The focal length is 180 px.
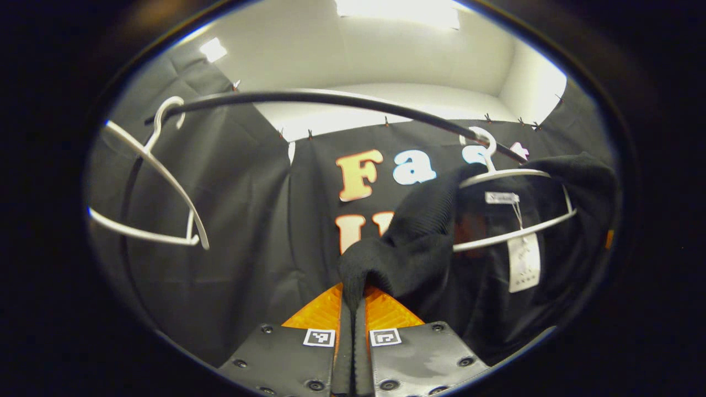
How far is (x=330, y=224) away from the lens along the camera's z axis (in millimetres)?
930

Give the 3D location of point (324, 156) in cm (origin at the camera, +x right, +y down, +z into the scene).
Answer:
(-17.6, -32.0, 110.0)

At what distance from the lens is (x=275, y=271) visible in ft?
2.545

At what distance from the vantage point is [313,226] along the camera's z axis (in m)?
0.966

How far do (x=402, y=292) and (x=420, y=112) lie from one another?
205 millimetres

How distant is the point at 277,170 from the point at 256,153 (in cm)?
20.9

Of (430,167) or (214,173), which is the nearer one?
(214,173)

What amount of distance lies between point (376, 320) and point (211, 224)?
2.246 ft

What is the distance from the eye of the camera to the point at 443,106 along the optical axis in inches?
44.25

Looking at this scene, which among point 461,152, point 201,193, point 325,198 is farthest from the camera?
point 325,198

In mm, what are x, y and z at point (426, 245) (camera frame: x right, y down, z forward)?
(61, 41, 131)

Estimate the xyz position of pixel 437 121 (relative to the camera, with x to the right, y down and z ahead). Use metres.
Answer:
(0.102, -0.107, 0.173)

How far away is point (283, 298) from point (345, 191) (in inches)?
28.89

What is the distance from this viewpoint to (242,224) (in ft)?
2.195

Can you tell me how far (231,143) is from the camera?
0.629m

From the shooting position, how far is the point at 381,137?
994 millimetres

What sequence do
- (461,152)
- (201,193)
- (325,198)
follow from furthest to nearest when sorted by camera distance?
(325,198) > (461,152) > (201,193)

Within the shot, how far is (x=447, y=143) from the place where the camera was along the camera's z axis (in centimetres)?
81.3

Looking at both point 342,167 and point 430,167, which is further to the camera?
point 342,167

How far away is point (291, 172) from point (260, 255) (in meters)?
0.646

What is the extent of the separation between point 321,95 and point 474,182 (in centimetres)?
21.0

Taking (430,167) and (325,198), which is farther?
(325,198)

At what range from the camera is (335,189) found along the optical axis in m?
0.982
